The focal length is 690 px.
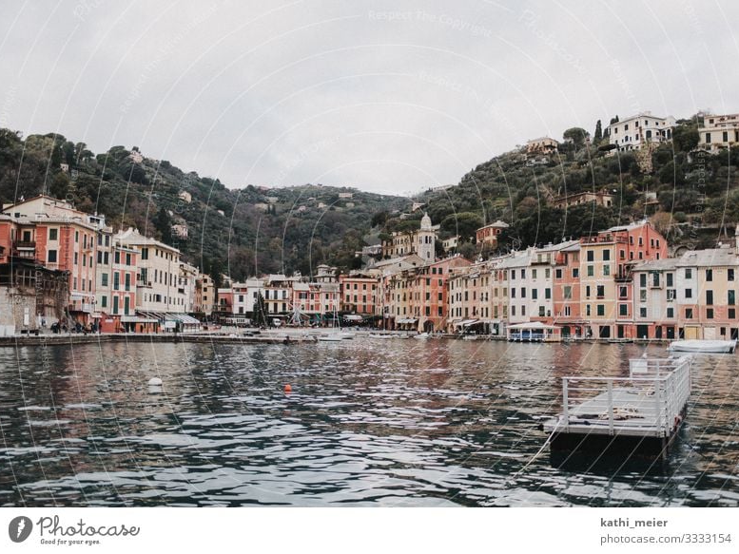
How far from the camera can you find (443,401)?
23.6 m

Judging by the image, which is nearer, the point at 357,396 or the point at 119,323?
the point at 357,396

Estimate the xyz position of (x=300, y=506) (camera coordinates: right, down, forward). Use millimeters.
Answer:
(-1089, 3611, 10751)

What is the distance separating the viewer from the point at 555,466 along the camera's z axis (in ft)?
44.5

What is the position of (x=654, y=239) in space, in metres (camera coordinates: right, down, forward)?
(32.30, -4.20, 77.54)

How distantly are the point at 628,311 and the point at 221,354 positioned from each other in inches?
1808

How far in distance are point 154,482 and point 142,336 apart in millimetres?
61926

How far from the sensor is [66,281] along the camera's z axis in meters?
64.6

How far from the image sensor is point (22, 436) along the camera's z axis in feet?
52.6

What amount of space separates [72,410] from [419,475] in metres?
12.2

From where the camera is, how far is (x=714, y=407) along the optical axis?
22.2 metres

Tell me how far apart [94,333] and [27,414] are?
49006mm

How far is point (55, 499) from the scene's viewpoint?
11003 millimetres

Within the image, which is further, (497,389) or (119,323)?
(119,323)

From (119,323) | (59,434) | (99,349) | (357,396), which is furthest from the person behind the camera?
(119,323)

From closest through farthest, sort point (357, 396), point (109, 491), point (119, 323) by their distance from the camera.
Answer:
point (109, 491) < point (357, 396) < point (119, 323)

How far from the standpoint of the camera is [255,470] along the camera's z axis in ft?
42.6

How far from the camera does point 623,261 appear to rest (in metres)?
75.6

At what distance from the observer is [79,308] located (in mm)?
67019

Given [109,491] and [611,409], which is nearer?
[109,491]

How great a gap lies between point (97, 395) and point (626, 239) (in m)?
64.4

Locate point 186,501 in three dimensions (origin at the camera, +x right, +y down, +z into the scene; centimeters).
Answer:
(-292, 359, 1096)

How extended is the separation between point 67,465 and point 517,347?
56.2 m
